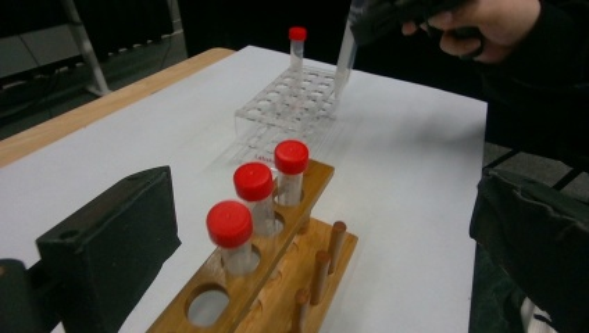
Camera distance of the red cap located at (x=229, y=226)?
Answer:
0.135 m.
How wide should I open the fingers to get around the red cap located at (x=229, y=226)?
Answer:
0.020 m.
